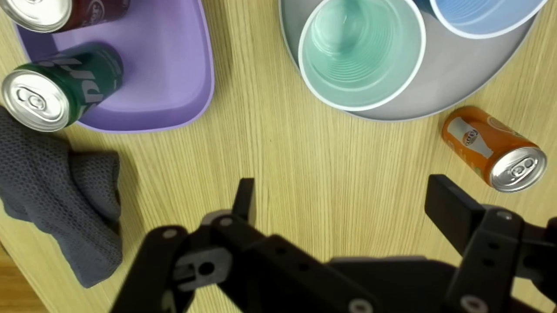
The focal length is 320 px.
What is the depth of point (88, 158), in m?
0.374
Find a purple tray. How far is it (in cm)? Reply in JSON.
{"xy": [174, 91], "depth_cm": 36.5}
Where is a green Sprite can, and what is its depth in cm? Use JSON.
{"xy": [82, 82], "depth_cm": 27.5}
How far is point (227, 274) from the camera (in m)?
0.118
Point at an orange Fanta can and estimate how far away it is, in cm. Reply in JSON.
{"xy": [491, 147], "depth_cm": 31.5}
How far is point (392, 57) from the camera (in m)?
0.279
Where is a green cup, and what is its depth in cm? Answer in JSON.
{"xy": [363, 57], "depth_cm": 31.6}
